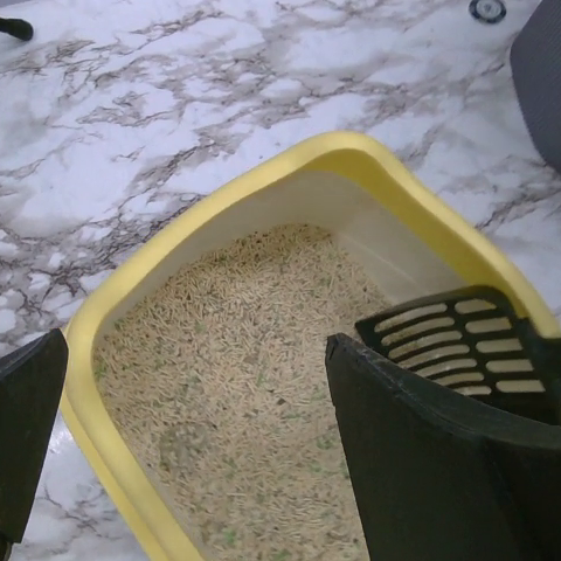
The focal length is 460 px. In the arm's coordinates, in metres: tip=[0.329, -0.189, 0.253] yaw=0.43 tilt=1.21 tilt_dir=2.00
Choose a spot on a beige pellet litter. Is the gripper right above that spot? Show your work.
Beige pellet litter: at (209, 373)
Spot straight below the gripper: (203, 403)
Error right in the picture ≈ 0.005 m
Error up in the picture ≈ 0.022 m
Picture right, in the arm's axes = (cos(yaw), sin(yaw)) = (cos(0.43), sin(0.43)) = (0.909, 0.417)
Picture up, in the arm's axes = (-sin(yaw), cos(yaw)) = (-0.417, 0.909)
Move = error right × picture right + error up × picture up = 0.005 × (0.909, 0.417) + 0.022 × (-0.417, 0.909) = (-0.005, 0.022) m
New position = tip + move = (0.329, -0.189) + (-0.005, 0.022) = (0.324, -0.167) m
Distance to move = √((-0.005)² + 0.022²) = 0.023 m
Lined up (within 0.02 m)? 0.023 ≥ 0.02, so no
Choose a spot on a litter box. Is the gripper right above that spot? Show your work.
Litter box: at (334, 203)
Spot straight below the gripper: (203, 403)
Error right in the picture ≈ 0.099 m
Error up in the picture ≈ 0.141 m
Picture right, in the arm's axes = (cos(yaw), sin(yaw)) = (cos(0.43), sin(0.43)) = (0.909, 0.417)
Picture up, in the arm's axes = (-sin(yaw), cos(yaw)) = (-0.417, 0.909)
Move = error right × picture right + error up × picture up = 0.099 × (0.909, 0.417) + 0.141 × (-0.417, 0.909) = (0.031, 0.169) m
New position = tip + move = (0.329, -0.189) + (0.031, 0.169) = (0.360, -0.020) m
Distance to move = √(0.031² + 0.169²) = 0.172 m
Lined up (within 0.02 m)? 0.172 ≥ 0.02, so no
